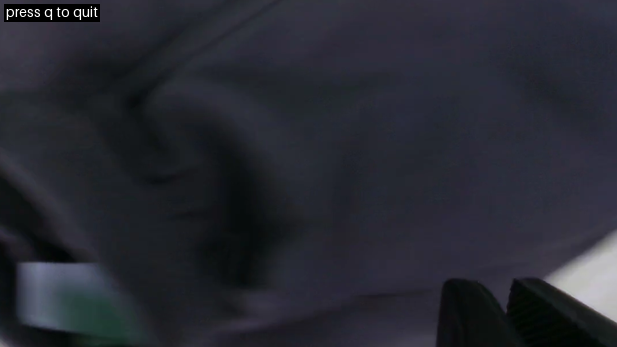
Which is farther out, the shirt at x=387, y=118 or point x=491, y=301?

the shirt at x=387, y=118

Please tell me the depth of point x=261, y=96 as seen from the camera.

about 18 cm

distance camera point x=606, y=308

about 29 cm

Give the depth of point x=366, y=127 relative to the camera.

about 20 cm

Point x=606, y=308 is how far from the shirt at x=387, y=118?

about 18 cm

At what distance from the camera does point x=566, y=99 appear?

about 24 cm

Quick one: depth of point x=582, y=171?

about 24 cm

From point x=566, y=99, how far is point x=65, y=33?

about 21 cm

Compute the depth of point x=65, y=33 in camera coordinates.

about 17 cm

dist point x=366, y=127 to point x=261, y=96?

about 4 cm

